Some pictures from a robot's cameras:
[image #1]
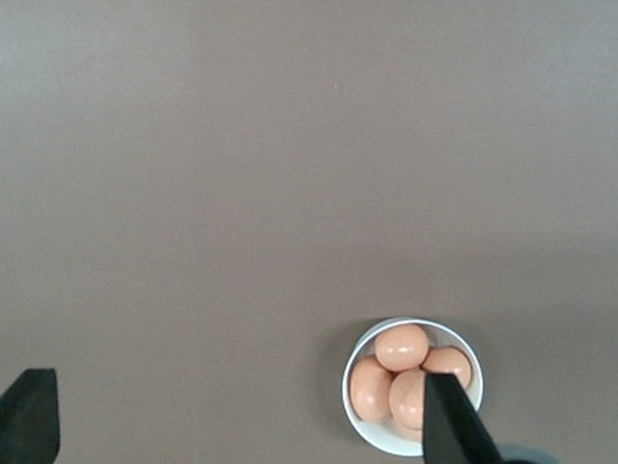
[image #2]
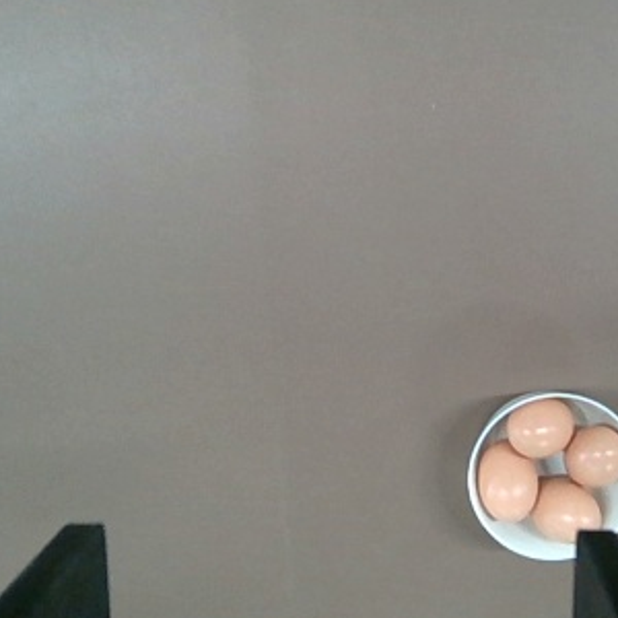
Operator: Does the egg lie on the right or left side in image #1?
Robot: Right
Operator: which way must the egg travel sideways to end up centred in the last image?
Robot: Left
